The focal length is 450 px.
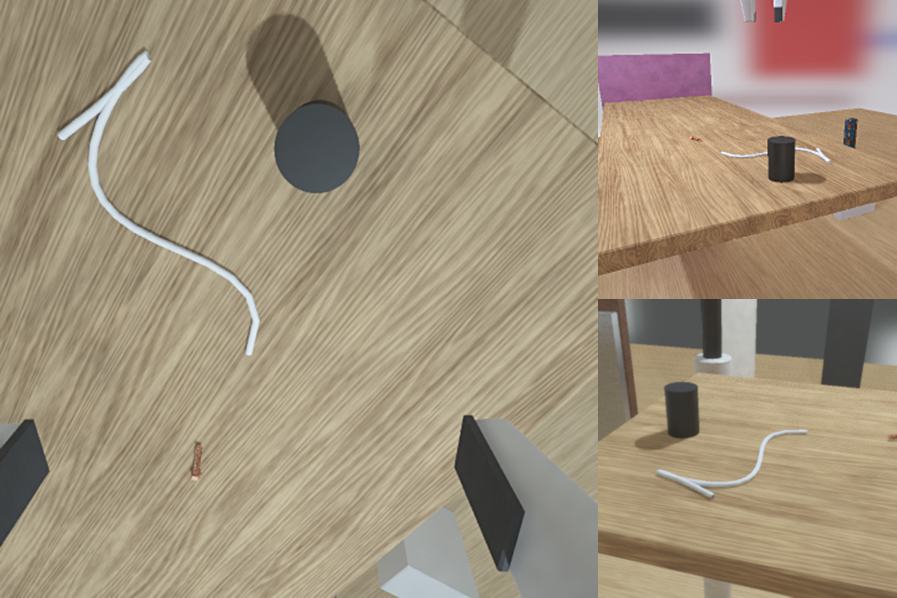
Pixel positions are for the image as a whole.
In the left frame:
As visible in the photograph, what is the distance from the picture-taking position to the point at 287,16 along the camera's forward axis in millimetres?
281

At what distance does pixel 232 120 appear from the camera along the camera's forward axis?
308 mm

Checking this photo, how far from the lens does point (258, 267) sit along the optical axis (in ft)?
1.159

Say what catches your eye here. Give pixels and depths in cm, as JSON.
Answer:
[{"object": "cylinder", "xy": [316, 147], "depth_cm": 24.7}, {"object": "bolt", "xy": [196, 470], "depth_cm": 43.9}]

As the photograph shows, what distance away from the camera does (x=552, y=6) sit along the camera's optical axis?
3.431 ft

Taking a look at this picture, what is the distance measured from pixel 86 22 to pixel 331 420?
13.87 inches

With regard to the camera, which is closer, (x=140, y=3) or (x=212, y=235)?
(x=140, y=3)

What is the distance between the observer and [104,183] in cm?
33.2

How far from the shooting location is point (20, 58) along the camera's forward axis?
0.984 ft

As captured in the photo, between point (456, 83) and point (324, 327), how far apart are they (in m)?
0.197

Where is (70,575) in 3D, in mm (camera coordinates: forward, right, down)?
(534, -269, 324)

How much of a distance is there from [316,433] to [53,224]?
0.931 feet

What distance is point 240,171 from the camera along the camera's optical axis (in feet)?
1.059

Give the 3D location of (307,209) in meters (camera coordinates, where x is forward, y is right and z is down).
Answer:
(0.331, 0.007, -0.066)

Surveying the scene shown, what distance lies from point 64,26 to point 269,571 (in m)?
0.541

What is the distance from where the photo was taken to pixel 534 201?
0.319 metres

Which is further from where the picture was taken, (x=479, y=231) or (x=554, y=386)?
(x=554, y=386)

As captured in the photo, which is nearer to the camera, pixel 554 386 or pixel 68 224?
pixel 68 224
